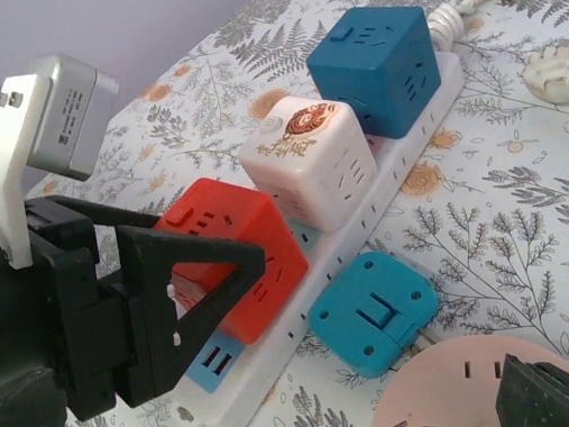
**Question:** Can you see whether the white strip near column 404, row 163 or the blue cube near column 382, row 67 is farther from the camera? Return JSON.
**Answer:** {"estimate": "white strip"}

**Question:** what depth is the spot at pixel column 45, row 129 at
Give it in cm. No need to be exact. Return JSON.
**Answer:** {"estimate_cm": 17}

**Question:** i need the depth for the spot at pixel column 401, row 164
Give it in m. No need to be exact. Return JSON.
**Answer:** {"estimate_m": 0.32}

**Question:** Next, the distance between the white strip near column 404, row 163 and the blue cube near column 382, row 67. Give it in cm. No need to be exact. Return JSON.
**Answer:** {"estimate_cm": 7}

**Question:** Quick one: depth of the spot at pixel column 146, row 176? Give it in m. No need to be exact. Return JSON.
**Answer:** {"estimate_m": 0.47}

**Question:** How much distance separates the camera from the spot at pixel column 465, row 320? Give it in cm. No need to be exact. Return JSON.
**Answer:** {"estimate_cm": 26}

